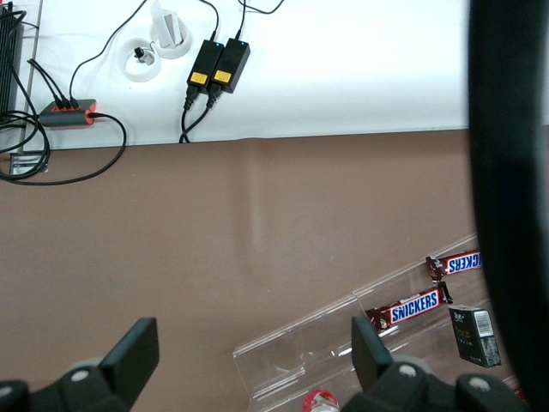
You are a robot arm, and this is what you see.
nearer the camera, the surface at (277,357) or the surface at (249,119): The surface at (277,357).
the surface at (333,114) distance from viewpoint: 67.9cm.
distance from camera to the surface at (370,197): 63.3cm.
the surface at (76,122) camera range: 63.2cm.
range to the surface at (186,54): 68.3cm.
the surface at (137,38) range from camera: 69.0cm.
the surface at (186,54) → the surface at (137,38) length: 10.6cm.
